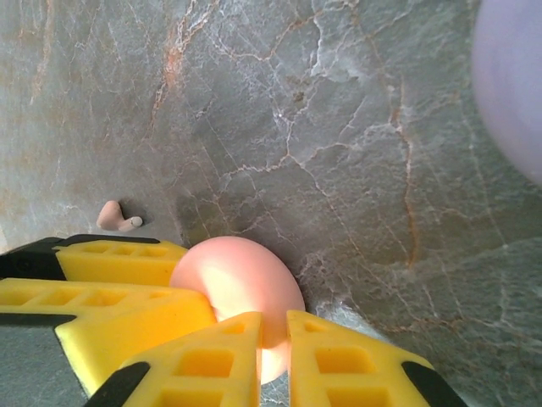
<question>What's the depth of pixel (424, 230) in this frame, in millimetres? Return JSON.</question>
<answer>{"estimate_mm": 75}</answer>
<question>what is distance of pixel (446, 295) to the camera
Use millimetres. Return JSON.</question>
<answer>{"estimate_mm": 76}</answer>
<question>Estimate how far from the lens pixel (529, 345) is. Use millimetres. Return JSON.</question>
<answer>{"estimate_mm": 67}</answer>
